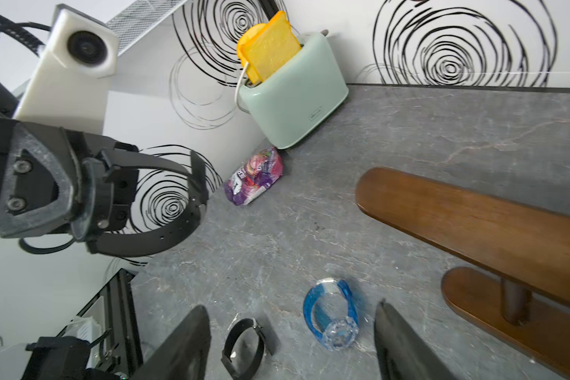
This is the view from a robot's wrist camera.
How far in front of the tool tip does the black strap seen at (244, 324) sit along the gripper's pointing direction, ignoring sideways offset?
0.178m

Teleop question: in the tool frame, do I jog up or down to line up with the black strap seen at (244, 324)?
down

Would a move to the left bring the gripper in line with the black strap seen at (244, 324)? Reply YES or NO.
YES

